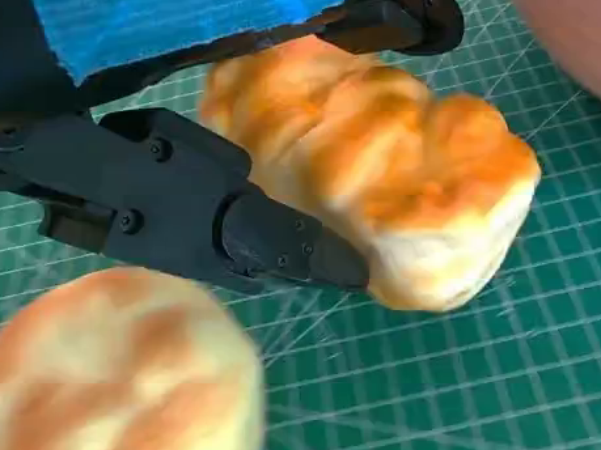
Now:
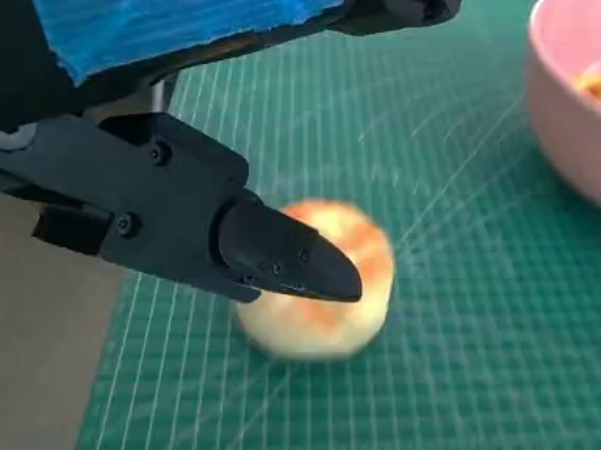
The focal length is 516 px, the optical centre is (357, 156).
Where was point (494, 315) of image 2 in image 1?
[494, 384]
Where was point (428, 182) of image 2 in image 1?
hidden
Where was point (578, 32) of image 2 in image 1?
out of view
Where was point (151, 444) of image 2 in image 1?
out of view
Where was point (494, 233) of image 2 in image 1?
hidden
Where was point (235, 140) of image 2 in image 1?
hidden
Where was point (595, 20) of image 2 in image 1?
out of view
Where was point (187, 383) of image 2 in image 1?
out of view
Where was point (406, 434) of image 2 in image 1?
out of view
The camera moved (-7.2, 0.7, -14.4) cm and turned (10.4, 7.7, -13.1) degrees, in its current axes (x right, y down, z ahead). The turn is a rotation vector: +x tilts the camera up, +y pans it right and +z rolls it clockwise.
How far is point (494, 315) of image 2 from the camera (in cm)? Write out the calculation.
Same point in image 1: (494, 384)
Lens distortion: small
Corrected for the turn = (494, 384) rotated by (-10.4, -7.7, 13.1) degrees = (362, 521)
Disparity in y = 521 − 315 = 206 px
Pixels from centre = 521 − 156 = 365 px
Depth = (focal length × move down − pixels from centre × move ahead) ÷ disparity = (516 × 0.7 − 365 × (-14.4)) ÷ 206 = (361.2 − (-5256)) ÷ 206 = 5617.2 ÷ 206 = 27.3 cm
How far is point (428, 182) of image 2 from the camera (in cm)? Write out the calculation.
Same point in image 1: hidden, so can't triangulate
Depth by eye ≈ 33.8 cm
